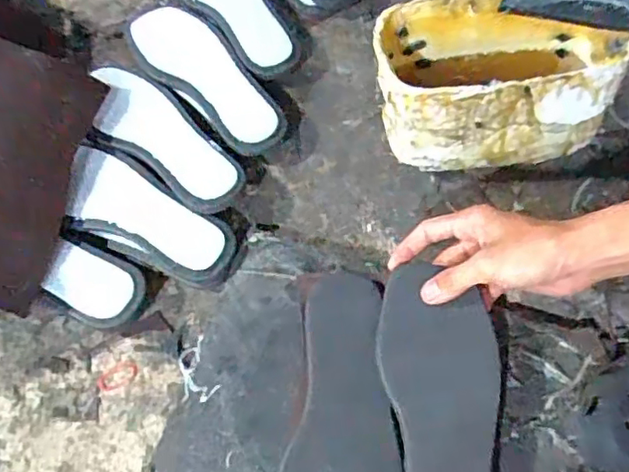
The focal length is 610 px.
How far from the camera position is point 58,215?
1.904ft

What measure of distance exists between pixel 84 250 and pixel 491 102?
387mm

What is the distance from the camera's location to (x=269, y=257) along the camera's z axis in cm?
56.1

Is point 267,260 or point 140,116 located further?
point 140,116

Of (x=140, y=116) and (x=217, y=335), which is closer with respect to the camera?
(x=217, y=335)

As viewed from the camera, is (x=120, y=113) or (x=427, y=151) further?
(x=120, y=113)

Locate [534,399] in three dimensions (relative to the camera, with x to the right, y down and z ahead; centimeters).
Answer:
(17.4, 12.9, 48.2)

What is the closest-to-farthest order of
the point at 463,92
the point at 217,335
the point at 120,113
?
the point at 463,92, the point at 217,335, the point at 120,113

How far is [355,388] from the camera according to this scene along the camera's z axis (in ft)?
1.602

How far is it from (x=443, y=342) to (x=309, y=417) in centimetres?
12.5

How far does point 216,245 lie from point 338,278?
0.120 metres

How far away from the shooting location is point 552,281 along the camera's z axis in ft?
1.454

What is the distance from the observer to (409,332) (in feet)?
1.658

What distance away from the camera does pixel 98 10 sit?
2.527ft

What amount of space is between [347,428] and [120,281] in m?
0.240

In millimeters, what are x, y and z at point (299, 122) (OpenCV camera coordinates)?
(-15, -117, 624)

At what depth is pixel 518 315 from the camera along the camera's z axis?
0.517m

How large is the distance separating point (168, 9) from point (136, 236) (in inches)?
11.05

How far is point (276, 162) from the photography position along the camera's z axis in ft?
1.999

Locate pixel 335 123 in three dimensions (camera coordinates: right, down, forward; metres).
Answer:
(0.022, -0.117, 0.629)

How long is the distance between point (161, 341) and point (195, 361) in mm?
45

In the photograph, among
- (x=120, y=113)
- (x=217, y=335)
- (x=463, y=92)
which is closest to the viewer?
(x=463, y=92)

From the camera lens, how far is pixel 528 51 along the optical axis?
23.02 inches
